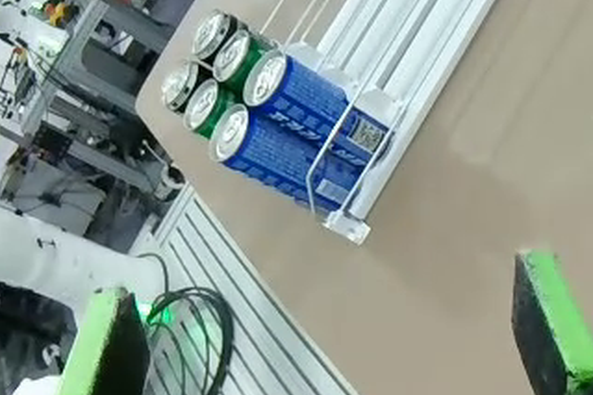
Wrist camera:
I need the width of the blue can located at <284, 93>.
2.0 in.

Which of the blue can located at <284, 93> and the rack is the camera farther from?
The rack.

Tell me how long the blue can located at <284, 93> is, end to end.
5.1 in.

